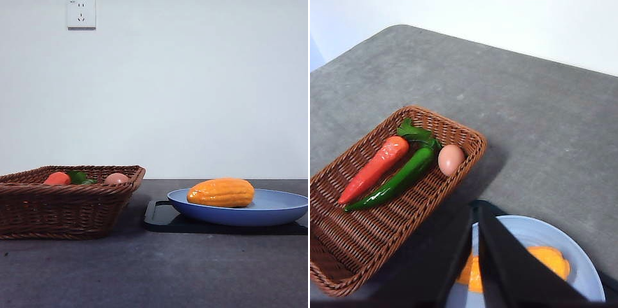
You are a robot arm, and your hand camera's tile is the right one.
[INFO] the carrot near (373, 170) grasp width (cm): 3.1
[INFO] the carrot near (373, 170) real-world length (cm): 13.8
[INFO] viewer distance to the corn near (550, 259) (cm): 35.8
[INFO] Euclidean the green pepper near (399, 178)–the plate near (534, 231) (cm): 21.4
